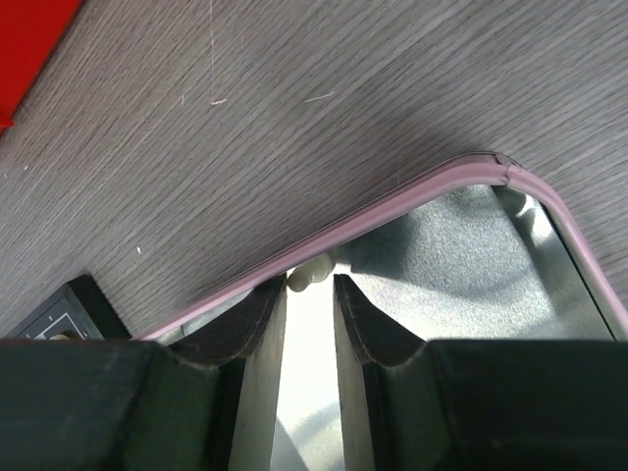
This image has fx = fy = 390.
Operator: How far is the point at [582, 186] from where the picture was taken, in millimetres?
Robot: 127 millimetres.
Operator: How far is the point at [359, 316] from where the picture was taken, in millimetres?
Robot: 96 millimetres.
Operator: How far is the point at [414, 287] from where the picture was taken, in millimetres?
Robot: 155 millimetres.
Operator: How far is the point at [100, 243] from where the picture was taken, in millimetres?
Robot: 220 millimetres.
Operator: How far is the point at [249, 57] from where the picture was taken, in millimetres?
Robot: 158 millimetres.
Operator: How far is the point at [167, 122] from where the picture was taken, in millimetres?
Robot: 181 millimetres.
